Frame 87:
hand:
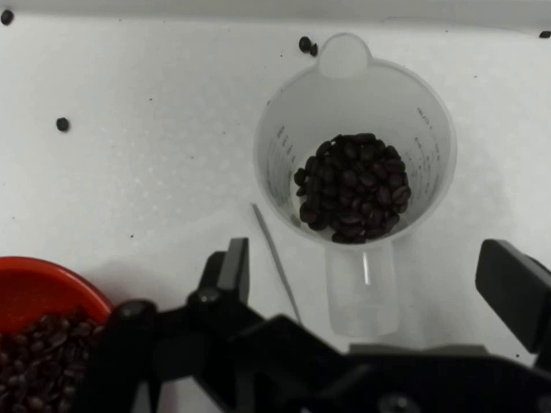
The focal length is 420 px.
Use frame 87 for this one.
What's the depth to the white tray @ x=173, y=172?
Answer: Approximately 27.8 cm
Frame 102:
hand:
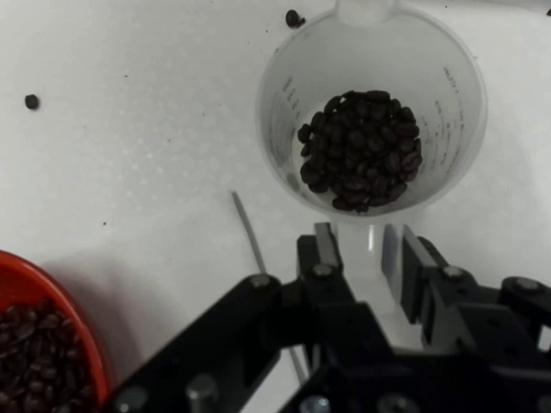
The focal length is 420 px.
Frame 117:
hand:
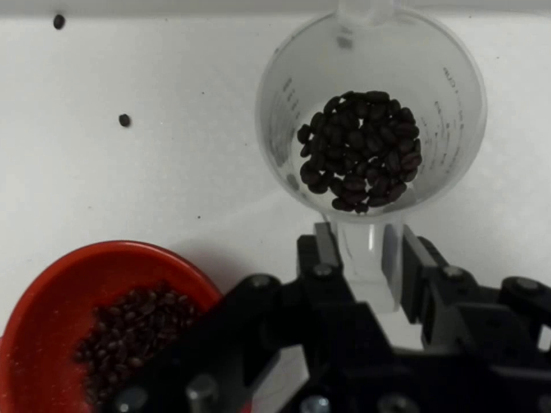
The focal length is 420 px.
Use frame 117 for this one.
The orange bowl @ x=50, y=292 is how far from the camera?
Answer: Approximately 27.2 cm
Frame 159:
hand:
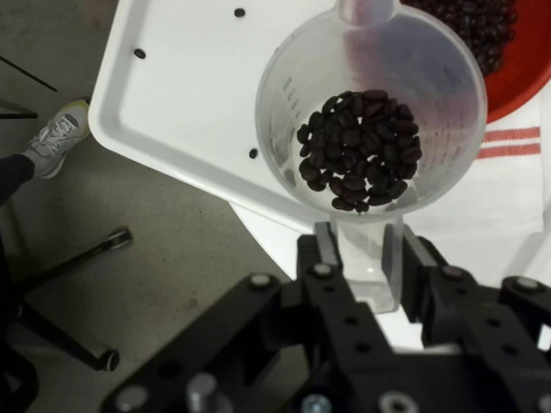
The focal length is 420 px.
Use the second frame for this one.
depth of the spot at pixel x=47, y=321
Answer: Approximately 23.9 cm
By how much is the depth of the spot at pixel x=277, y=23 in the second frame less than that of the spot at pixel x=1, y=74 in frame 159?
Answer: 96.7 cm
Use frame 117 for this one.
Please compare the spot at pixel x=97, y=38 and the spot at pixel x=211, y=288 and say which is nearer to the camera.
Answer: The spot at pixel x=211, y=288
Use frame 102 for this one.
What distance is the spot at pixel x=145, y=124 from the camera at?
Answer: Approximately 26.3 cm
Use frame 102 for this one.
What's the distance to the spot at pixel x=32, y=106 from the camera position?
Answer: Approximately 27.8 cm
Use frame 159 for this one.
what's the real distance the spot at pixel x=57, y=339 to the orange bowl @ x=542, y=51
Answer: Approximately 142.2 cm
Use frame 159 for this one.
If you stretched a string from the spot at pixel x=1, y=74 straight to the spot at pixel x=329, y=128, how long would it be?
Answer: Approximately 136.9 cm
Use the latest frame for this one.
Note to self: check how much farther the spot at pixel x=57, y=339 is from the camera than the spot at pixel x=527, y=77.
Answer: Approximately 97.9 cm
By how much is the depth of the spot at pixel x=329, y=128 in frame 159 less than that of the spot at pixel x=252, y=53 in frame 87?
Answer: 10.7 cm
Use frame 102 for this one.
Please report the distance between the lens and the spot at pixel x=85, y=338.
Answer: Approximately 19.6 cm
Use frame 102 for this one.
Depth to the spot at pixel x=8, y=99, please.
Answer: Approximately 28.3 cm
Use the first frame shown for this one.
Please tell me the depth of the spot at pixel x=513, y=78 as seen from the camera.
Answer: Approximately 24.8 cm
